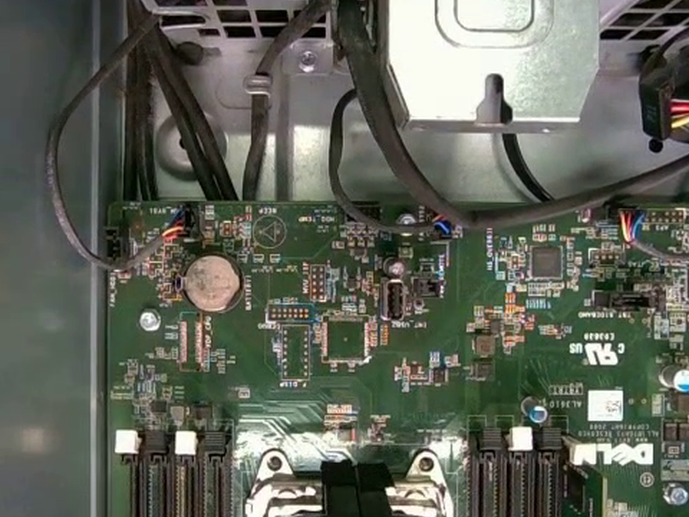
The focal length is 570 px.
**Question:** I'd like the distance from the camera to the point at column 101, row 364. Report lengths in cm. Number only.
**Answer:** 20.4

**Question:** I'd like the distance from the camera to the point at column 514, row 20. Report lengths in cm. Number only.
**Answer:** 13.0

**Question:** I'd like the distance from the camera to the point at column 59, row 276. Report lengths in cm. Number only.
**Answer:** 17.4

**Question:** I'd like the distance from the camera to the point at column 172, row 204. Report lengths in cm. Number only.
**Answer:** 20.8

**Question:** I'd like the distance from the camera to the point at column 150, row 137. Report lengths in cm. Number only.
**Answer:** 22.2

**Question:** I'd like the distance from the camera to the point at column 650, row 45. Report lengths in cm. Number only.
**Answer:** 22.3

